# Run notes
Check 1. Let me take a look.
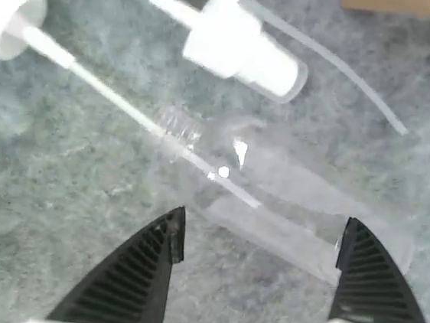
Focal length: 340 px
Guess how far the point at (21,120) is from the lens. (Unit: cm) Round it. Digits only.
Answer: 14
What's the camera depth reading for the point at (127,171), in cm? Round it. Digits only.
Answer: 15
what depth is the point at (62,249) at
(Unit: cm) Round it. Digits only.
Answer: 17
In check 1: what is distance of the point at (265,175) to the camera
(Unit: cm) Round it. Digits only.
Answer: 16
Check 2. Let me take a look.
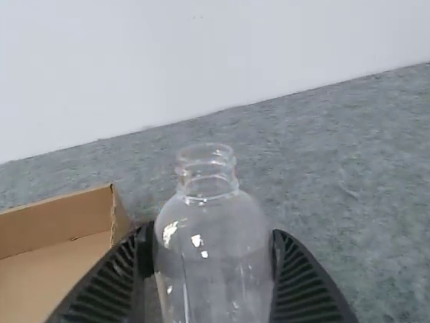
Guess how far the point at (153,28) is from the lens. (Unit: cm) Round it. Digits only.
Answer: 41
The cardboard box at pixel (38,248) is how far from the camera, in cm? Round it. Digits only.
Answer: 34
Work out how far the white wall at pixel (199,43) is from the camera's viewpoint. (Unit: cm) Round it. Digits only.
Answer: 43
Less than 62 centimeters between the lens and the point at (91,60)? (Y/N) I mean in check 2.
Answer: Y.
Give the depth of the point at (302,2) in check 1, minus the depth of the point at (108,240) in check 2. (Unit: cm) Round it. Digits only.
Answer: -20
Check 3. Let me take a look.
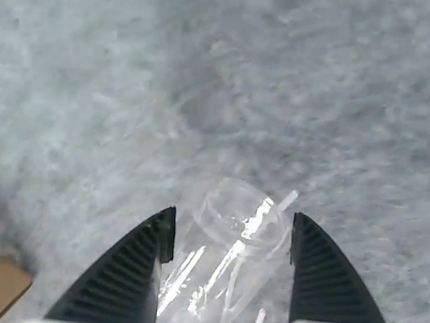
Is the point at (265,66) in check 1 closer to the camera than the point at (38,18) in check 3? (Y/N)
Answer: Y.
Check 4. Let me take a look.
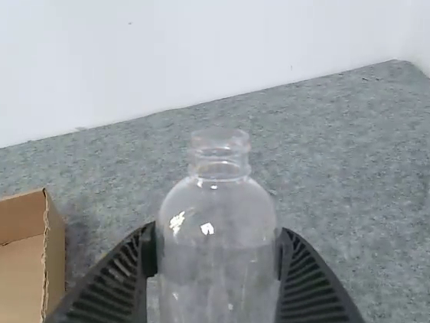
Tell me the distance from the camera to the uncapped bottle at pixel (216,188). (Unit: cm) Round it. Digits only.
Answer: 12
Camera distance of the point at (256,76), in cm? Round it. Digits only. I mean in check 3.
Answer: 15
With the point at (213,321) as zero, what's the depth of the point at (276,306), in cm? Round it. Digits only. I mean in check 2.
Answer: -3
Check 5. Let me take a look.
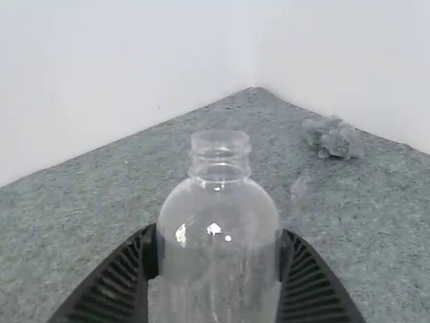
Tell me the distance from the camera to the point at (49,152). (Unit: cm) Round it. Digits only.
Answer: 48
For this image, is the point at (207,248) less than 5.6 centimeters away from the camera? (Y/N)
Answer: N.
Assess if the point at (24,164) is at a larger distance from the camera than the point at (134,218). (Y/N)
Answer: Y.
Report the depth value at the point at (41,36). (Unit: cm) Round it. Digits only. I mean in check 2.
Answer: 40
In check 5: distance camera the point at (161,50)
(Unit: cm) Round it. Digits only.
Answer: 51
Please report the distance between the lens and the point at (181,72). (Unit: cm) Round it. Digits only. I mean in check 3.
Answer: 16
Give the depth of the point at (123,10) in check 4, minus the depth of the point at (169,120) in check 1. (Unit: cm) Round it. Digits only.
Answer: 27
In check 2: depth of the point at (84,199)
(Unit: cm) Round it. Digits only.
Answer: 32
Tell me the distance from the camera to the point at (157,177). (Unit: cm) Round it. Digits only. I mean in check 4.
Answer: 40
